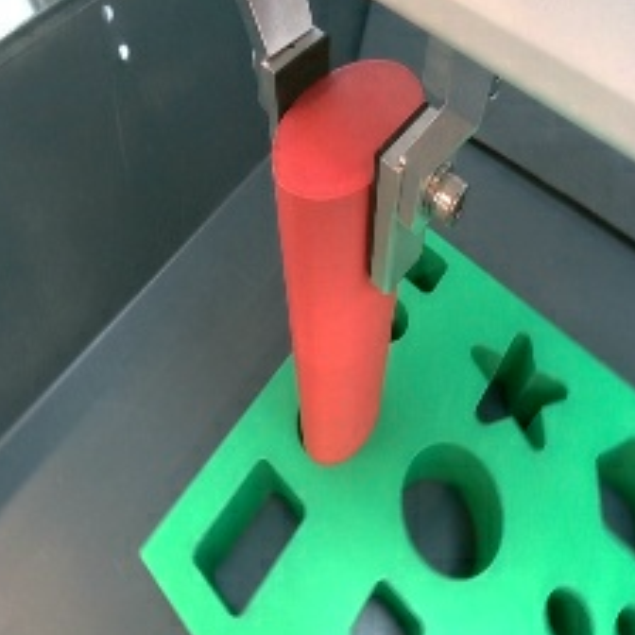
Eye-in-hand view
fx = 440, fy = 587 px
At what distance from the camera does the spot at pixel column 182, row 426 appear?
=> The spot at pixel column 182, row 426 sits 0.305 metres from the camera.
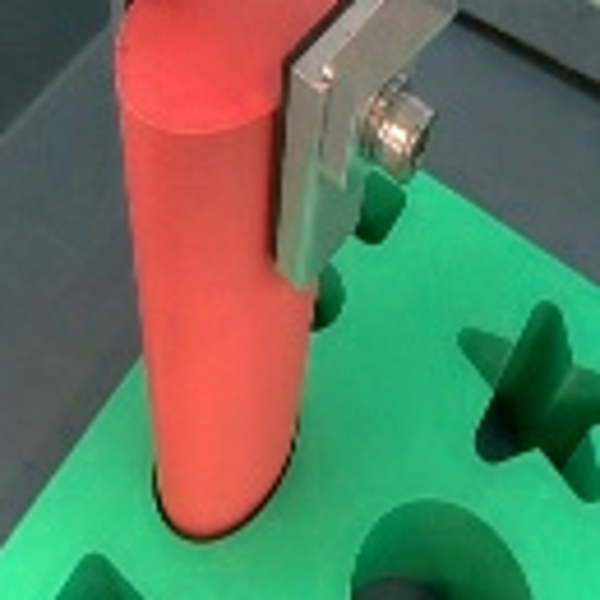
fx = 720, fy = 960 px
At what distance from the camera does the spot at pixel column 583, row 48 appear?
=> The spot at pixel column 583, row 48 sits 0.388 metres from the camera.
